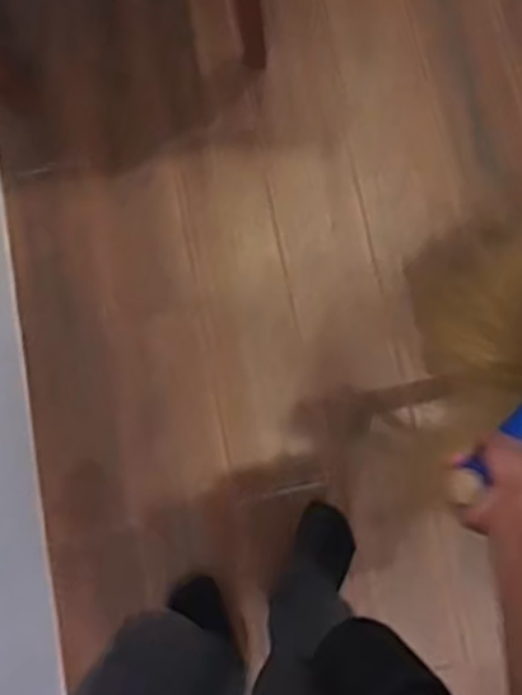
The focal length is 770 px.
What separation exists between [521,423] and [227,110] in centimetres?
79.3

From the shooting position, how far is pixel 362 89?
127.2 cm

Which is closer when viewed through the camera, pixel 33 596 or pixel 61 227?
pixel 33 596

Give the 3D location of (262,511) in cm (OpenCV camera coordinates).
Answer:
(0.5, 25.3, 127.8)

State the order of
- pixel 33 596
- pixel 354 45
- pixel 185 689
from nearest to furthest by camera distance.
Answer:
pixel 185 689
pixel 33 596
pixel 354 45

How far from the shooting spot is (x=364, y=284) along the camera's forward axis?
4.170 feet

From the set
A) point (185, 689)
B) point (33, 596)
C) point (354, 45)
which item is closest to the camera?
point (185, 689)

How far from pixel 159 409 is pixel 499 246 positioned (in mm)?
620

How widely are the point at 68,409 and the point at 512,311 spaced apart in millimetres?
745

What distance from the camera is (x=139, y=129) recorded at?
1.333 m

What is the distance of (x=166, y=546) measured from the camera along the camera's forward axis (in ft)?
4.216

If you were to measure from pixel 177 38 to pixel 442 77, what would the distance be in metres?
0.477

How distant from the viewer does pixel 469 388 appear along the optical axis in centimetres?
129.9

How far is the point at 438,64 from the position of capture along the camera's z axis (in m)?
1.232

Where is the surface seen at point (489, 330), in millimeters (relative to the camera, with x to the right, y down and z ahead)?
(379, -30, 1275)

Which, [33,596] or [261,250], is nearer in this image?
[33,596]

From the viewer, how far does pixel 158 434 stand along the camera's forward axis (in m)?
1.308

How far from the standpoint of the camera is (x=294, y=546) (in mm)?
1266

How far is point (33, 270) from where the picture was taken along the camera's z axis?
1305 millimetres

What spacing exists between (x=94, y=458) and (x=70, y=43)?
2.370 ft

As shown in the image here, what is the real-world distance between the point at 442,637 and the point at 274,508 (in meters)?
0.307

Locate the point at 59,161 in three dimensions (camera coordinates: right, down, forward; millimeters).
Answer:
(-347, -322, 1322)

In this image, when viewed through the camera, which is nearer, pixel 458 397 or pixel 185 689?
pixel 185 689
